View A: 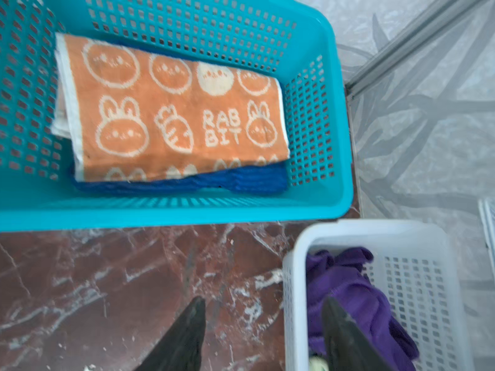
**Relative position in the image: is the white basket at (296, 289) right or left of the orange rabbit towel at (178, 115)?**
right

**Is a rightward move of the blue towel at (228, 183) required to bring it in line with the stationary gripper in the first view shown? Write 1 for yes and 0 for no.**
1

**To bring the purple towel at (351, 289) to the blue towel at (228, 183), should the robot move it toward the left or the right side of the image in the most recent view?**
left

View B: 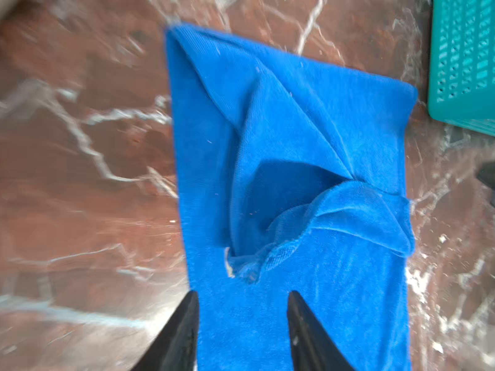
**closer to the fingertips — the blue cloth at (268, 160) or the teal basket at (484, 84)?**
blue cloth

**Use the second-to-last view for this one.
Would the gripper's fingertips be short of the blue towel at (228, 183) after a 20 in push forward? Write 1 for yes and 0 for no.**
0

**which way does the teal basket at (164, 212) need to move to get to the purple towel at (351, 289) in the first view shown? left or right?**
right

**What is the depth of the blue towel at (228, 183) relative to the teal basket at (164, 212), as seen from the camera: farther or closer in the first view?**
farther

